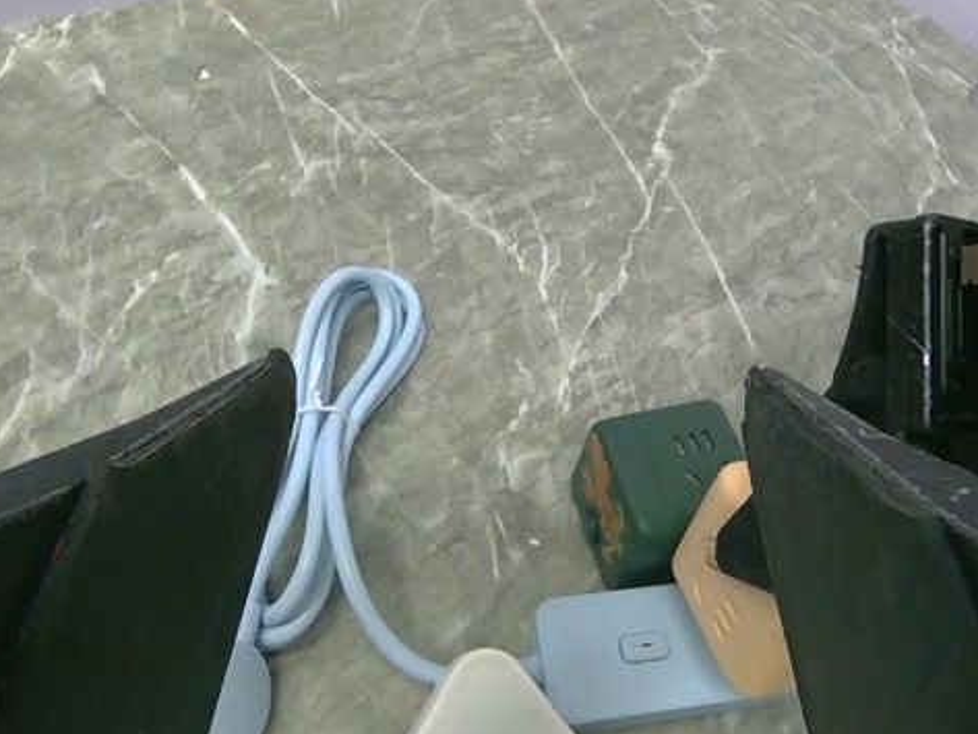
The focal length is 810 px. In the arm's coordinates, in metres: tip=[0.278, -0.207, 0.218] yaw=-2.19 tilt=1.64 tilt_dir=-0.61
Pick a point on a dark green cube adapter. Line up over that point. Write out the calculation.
Dark green cube adapter: pixel (646, 466)
Where the gripper would land: (446, 663)
Error right in the picture ≈ 0.068 m
Error up in the picture ≈ 0.075 m
Picture right, in the arm's axes = (cos(yaw), sin(yaw)) = (cos(-2.19), sin(-2.19)) = (-0.580, -0.814)
Picture up, in the arm's axes = (-sin(yaw), cos(yaw)) = (0.814, -0.580)
Move = error right * picture right + error up * picture up = 0.068 * (-0.580, -0.814) + 0.075 * (0.814, -0.580) = (0.022, -0.099) m
New position = tip + move = (0.278, -0.207) + (0.022, -0.099) = (0.300, -0.306) m
Distance to move = sqrt(0.022^2 + (-0.099)^2) = 0.101 m
Lined up already (within 0.02 m)? 0.101 >= 0.02, so no
